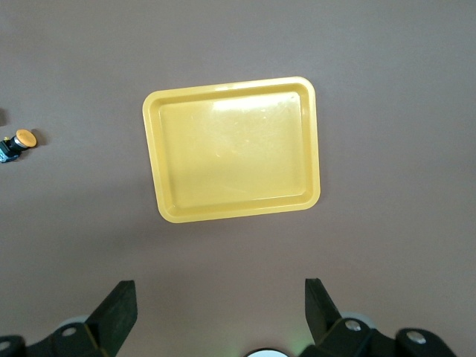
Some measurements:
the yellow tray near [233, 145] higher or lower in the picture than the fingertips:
higher
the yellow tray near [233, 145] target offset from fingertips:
right by 0 centimetres, up by 8 centimetres, forward by 44 centimetres
